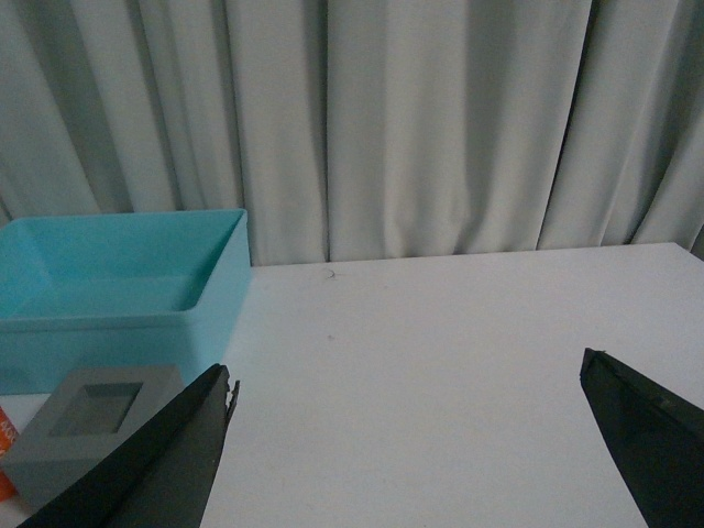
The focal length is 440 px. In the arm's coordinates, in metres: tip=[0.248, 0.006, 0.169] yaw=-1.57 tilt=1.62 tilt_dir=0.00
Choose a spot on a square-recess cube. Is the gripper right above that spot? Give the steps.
Square-recess cube: pixel (94, 427)
Spot straight below the gripper: below the image
Offset right in the image ≈ -0.215 m
Offset up in the image ≈ 0.161 m
Image right, in the arm's axes = (cos(yaw), sin(yaw)) = (cos(-1.57), sin(-1.57)) = (0.001, -1.000)
Image up, in the arm's axes = (-sin(yaw), cos(yaw)) = (1.000, 0.001)
Move = offset right * image right + offset up * image up = -0.215 * (0.001, -1.000) + 0.161 * (1.000, 0.001) = (0.161, 0.215) m
Goal = tip + move = (0.248, 0.006) + (0.161, 0.215) = (0.409, 0.221) m
Length of the move = sqrt(0.161^2 + 0.215^2) = 0.269 m
Lined up (within 0.02 m)? 0.269 >= 0.02, so no
